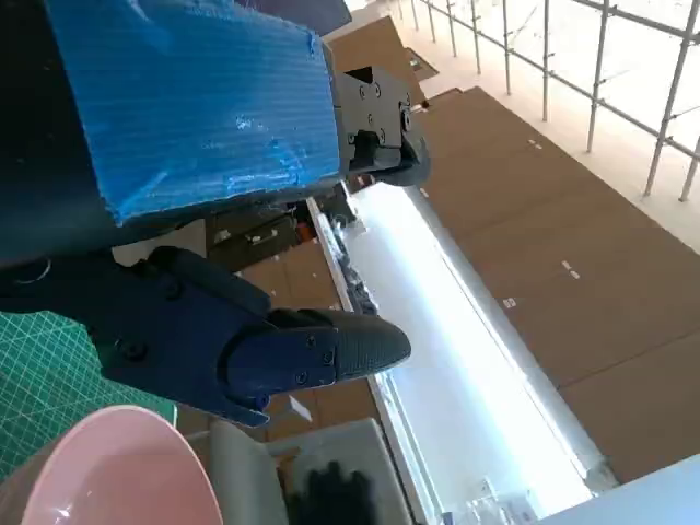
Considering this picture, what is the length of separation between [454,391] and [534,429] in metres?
0.41

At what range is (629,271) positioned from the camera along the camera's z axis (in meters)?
2.00

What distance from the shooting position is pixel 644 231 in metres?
2.12

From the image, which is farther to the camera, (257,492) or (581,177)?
(581,177)

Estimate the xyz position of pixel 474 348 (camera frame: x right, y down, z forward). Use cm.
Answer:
(67.5, 44.7, 230.6)

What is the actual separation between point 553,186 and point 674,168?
89.8 cm

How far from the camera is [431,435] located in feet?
6.77

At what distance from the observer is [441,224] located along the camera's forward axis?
2.65 metres

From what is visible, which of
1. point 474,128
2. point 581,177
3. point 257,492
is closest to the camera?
point 257,492

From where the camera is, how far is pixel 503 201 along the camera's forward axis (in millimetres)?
2590

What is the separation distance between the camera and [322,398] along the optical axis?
1.99m

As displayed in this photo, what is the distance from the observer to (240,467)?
1302 millimetres

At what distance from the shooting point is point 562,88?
358.6cm

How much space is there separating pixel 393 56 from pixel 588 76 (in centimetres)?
203.8

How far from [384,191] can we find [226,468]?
2.67 m

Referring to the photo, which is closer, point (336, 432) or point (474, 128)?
point (336, 432)

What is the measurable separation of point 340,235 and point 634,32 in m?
2.36

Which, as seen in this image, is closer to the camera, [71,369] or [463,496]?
[71,369]

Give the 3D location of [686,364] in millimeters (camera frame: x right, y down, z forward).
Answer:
(1317, 388, 1657)

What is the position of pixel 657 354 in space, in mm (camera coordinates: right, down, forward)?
(1249, 362, 1715)

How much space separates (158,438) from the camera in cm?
31.1

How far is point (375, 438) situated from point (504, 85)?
11.750 feet

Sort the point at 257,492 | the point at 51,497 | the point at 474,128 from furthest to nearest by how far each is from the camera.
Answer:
1. the point at 474,128
2. the point at 257,492
3. the point at 51,497
